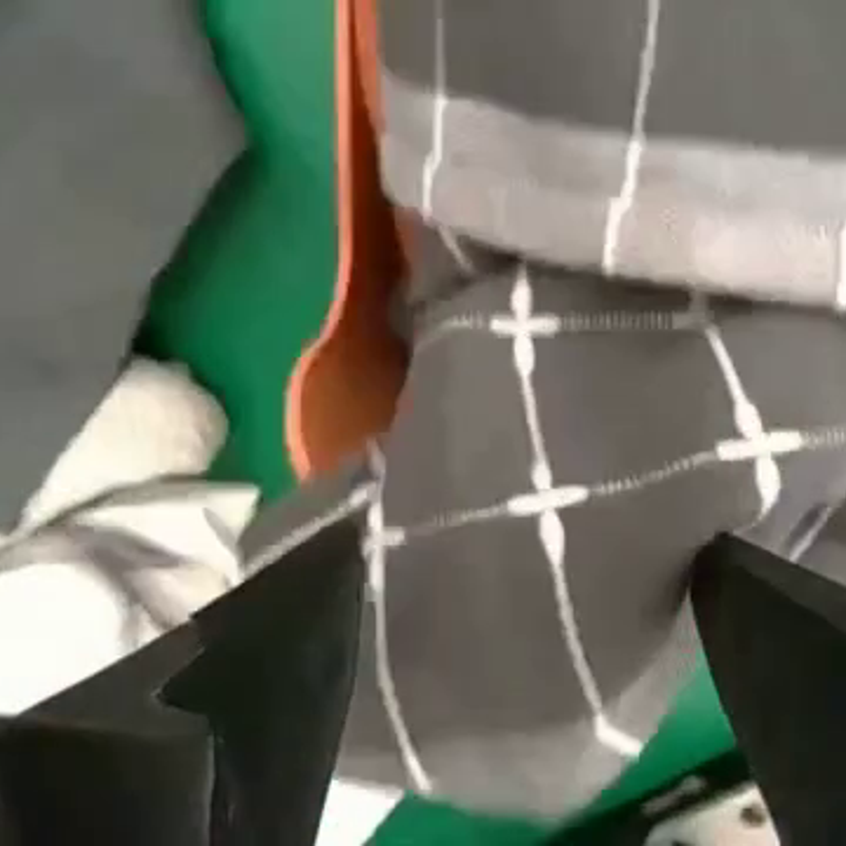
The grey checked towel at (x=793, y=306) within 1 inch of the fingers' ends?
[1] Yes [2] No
[2]
